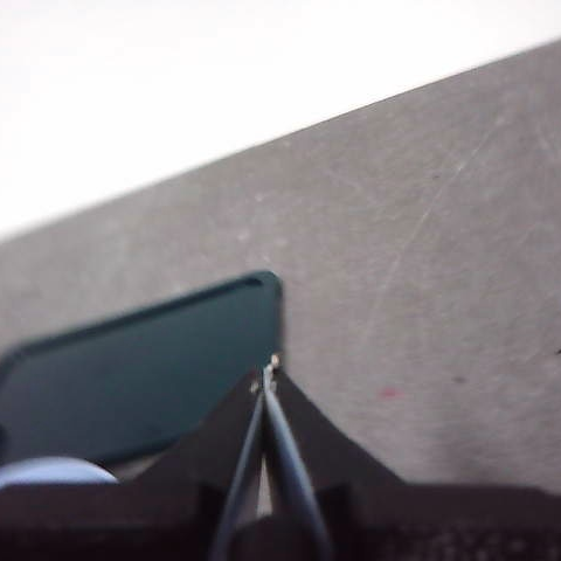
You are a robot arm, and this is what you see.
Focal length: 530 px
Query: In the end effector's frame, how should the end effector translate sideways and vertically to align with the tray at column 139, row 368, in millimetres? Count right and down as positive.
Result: -91, 127
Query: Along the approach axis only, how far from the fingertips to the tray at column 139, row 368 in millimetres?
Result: 229
